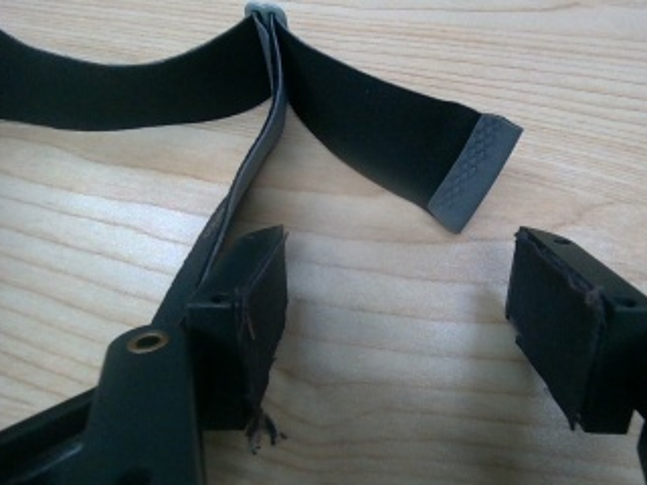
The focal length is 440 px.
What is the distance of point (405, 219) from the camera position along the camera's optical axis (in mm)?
123

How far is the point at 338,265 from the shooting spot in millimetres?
117

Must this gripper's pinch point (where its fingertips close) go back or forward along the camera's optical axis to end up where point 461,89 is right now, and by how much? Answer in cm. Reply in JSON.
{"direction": "forward", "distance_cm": 3.5}

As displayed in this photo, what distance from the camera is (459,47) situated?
0.157 meters

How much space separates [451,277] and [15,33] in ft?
0.607

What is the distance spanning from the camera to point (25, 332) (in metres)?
0.113

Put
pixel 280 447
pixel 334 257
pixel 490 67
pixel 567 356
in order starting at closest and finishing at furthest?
pixel 567 356
pixel 280 447
pixel 334 257
pixel 490 67

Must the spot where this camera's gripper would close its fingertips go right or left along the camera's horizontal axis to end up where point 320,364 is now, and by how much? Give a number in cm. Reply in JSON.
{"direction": "left", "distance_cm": 1.8}

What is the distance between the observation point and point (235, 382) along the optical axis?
7.0 centimetres

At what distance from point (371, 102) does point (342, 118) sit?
1.1cm

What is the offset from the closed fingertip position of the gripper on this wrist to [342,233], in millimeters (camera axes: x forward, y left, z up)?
(10, 12, 9)

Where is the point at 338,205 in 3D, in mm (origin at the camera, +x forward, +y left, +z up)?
(126, -5, 11)

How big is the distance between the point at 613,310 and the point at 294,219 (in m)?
0.083

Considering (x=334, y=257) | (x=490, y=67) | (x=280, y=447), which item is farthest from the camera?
(x=490, y=67)

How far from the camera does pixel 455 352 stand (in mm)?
103

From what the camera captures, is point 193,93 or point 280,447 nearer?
point 280,447

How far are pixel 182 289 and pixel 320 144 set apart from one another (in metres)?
0.074

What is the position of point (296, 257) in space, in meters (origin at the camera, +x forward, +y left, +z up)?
(0.119, 0.007, -0.004)

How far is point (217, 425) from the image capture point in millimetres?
73

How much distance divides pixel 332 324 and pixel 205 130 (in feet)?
0.252

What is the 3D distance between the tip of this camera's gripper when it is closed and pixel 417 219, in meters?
0.019

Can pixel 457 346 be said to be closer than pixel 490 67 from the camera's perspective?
Yes

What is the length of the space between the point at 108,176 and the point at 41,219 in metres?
0.021

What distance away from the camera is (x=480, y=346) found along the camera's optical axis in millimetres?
103

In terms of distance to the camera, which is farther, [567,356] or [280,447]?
[280,447]

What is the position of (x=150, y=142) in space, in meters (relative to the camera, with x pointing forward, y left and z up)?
(0.142, 0.054, 0.031)

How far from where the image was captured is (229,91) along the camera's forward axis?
138mm
